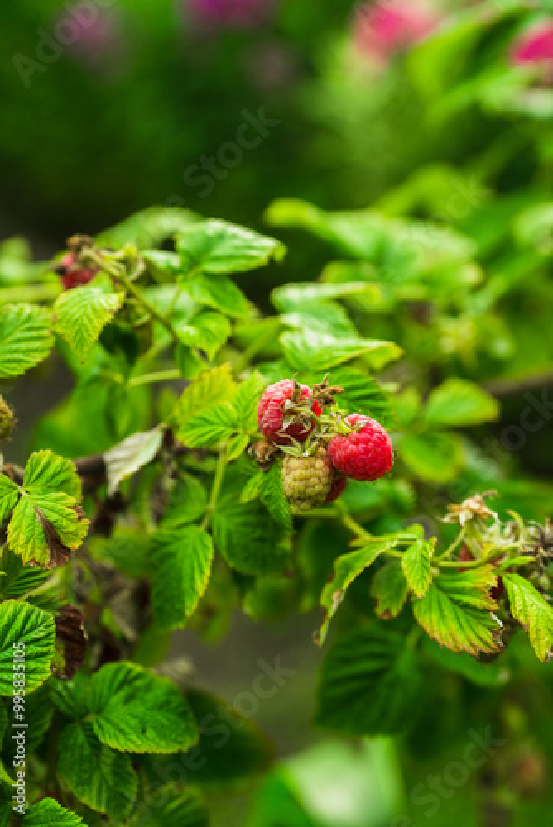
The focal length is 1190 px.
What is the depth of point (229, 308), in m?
0.400
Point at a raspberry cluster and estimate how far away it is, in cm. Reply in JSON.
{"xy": [318, 442], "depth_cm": 33.5}
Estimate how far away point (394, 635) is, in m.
0.435
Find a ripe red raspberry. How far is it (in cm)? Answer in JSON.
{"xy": [363, 450], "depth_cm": 32.4}
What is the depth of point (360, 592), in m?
0.425
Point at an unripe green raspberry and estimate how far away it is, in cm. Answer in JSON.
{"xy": [307, 480], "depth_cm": 32.8}
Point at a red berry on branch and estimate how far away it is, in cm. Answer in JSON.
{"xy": [283, 411], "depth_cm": 33.3}
